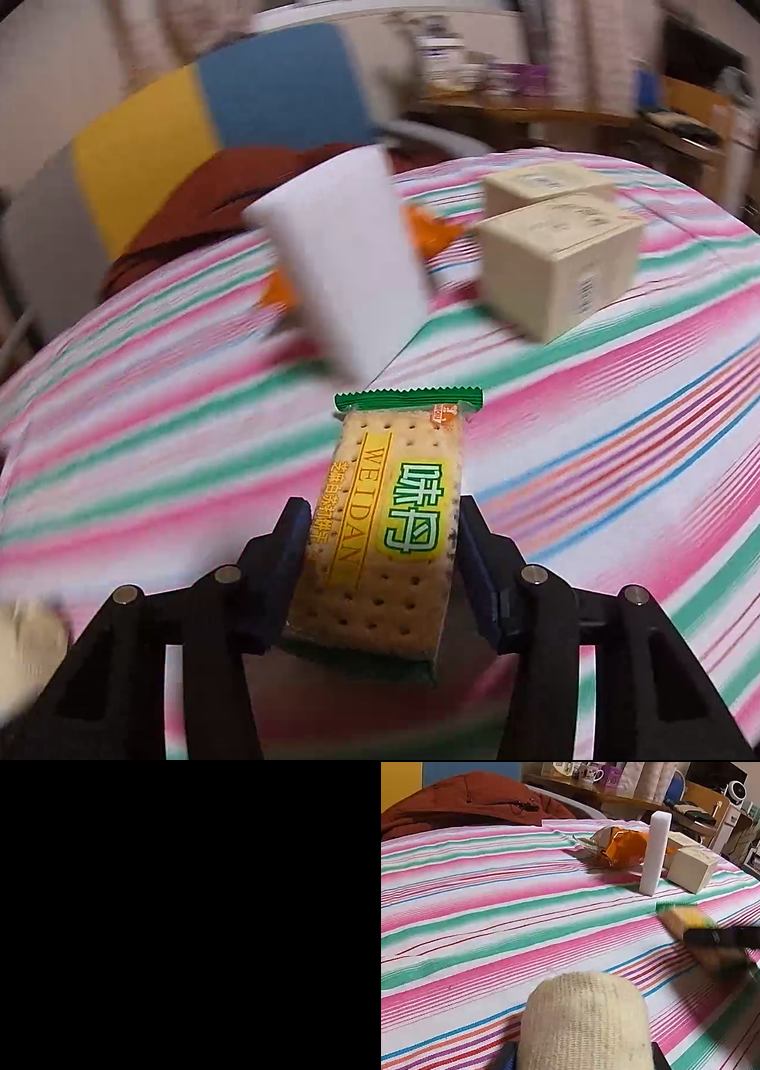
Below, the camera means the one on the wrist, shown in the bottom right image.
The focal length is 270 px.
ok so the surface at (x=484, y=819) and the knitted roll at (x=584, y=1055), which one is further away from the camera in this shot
The surface at (x=484, y=819).
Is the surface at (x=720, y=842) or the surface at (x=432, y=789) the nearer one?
The surface at (x=432, y=789).
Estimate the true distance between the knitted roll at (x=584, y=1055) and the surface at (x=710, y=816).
2066 millimetres.
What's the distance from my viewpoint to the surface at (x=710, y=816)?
1691 millimetres.
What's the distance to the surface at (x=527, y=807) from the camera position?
442 millimetres.
